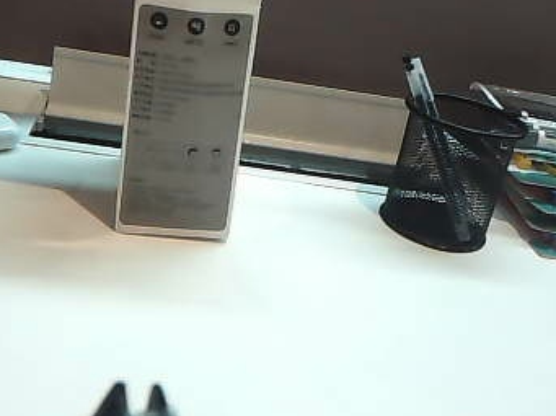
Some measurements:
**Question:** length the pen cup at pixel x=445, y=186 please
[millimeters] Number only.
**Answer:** 126

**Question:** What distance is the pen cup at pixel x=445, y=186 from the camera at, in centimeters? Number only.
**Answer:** 55.6

